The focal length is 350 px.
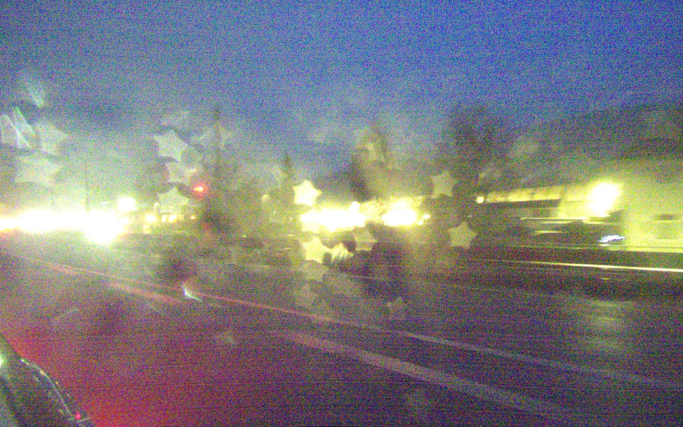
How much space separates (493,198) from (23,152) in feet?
167

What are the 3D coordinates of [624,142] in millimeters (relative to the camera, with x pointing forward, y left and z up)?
(28271, -22964, 5381)

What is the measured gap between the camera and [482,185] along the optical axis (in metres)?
47.0

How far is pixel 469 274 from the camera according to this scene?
8700mm

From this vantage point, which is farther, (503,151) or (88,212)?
(88,212)

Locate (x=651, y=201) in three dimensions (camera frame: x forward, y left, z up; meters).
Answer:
(27.20, -24.19, 0.81)

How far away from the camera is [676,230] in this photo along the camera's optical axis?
26.5m

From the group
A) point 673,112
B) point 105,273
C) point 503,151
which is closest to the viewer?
point 105,273

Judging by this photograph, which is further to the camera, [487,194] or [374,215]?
[487,194]

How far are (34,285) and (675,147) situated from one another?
1464 inches

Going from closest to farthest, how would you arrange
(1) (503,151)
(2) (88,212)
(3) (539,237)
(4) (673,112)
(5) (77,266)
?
(5) (77,266) < (4) (673,112) < (3) (539,237) < (1) (503,151) < (2) (88,212)

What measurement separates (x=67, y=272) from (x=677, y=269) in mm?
14807

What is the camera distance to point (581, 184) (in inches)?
2177

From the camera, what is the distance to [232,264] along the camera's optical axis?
12088 millimetres

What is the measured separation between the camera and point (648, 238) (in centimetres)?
2731

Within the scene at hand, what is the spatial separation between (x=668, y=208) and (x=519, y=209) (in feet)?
119

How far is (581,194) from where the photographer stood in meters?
55.2

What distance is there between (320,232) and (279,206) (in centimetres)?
1404

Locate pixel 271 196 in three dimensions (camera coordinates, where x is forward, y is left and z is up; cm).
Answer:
(6841, 1242, 286)

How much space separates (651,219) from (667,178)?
10.3ft

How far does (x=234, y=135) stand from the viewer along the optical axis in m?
2.89

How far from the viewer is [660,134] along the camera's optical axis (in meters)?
27.7
